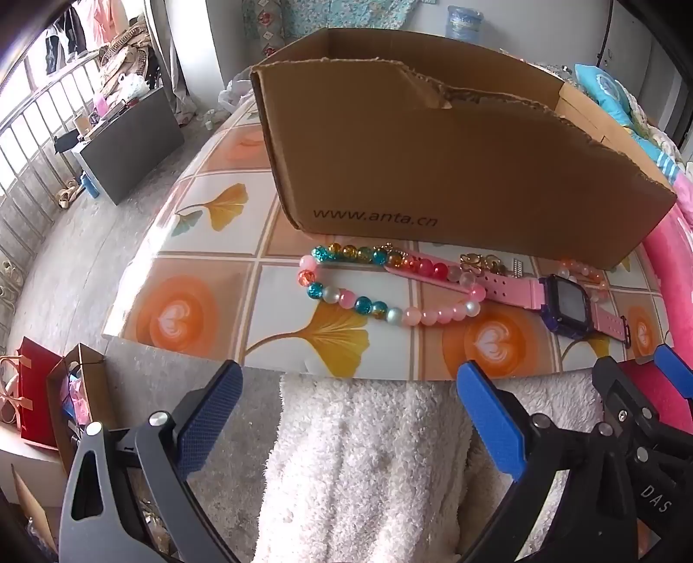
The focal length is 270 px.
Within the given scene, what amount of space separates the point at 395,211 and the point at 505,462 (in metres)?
0.14

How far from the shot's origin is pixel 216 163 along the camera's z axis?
22.0 cm

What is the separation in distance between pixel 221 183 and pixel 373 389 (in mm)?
204

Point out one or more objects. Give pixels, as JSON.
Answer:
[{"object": "multicoloured glass-bead bracelet", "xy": [381, 286]}]

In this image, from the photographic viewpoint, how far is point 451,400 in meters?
0.14

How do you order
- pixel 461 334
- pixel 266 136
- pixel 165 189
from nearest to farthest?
1. pixel 266 136
2. pixel 461 334
3. pixel 165 189

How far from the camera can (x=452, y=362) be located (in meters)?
0.13

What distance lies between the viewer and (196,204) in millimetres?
191

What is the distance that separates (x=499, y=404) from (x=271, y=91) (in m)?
0.15

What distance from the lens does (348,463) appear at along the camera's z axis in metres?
0.12

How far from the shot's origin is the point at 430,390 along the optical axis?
13.4 centimetres

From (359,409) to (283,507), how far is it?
89 millimetres

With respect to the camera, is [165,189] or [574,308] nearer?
[574,308]

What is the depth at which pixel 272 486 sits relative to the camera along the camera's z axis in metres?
0.15

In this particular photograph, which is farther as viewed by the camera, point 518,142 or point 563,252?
point 563,252

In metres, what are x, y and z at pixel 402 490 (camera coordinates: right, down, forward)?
(0.030, 0.106, 0.111)

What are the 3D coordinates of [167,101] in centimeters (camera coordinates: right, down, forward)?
(-93.4, -98.8, 87.7)

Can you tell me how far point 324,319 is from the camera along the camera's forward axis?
146mm
